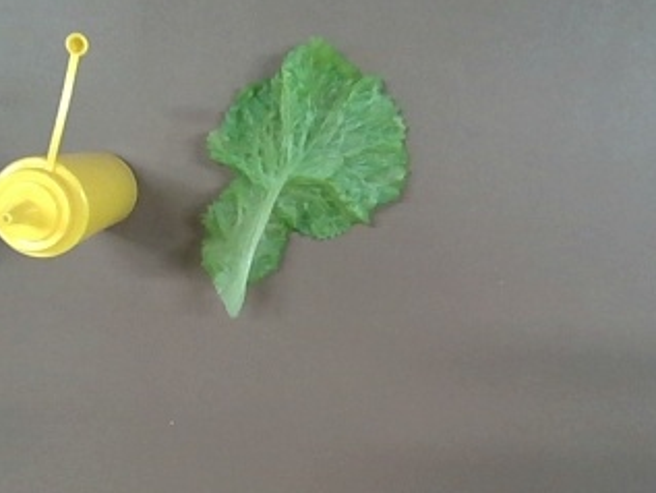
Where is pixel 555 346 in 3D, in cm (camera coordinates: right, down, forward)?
(15.6, 7.0, 55.2)

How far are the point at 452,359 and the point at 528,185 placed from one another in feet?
0.41

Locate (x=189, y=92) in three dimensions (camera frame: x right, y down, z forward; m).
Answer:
(-0.088, -0.096, 0.518)

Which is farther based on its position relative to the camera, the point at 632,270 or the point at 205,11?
the point at 632,270

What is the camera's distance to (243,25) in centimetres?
51.4

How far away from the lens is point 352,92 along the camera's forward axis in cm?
51.2

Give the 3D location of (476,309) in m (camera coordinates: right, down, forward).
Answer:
(0.101, 0.044, 0.546)

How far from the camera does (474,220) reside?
53.8 centimetres

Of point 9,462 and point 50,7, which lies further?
point 9,462

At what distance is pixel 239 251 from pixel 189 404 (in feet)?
0.40

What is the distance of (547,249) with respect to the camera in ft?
1.78

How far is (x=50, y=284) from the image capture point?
0.53 meters

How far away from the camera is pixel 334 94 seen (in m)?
0.51

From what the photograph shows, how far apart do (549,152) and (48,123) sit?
1.055 feet

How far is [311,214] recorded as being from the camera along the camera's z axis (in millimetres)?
528

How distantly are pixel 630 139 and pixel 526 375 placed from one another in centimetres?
16.9

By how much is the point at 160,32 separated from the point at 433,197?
7.93 inches

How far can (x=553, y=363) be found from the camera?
55.4cm

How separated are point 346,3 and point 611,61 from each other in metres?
0.17

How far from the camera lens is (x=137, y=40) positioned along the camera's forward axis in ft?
1.68
